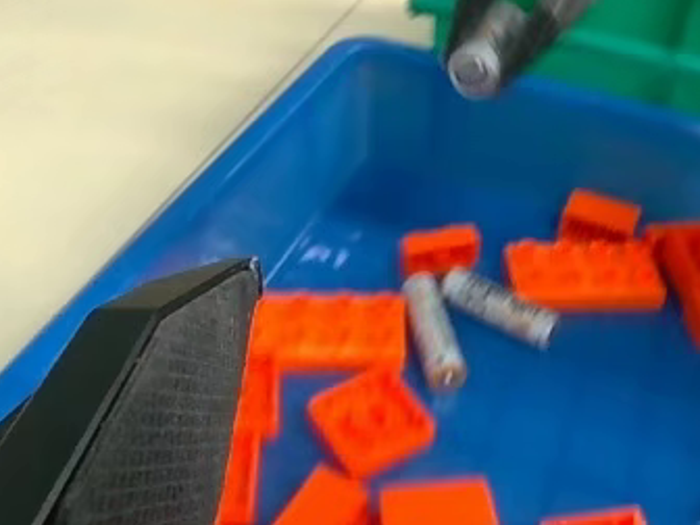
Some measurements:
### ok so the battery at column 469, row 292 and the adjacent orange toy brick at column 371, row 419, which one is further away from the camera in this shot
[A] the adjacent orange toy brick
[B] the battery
[B]

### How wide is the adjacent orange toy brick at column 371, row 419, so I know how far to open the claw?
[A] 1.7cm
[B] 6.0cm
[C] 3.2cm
[C]

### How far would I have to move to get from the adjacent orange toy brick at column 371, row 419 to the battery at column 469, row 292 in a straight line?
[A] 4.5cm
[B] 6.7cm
[B]

